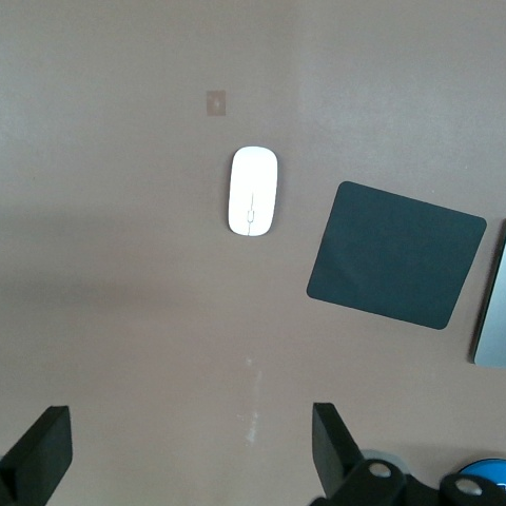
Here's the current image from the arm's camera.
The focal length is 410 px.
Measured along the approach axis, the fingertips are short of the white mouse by 362 mm.
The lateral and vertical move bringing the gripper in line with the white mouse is 54 mm right and 148 mm up.
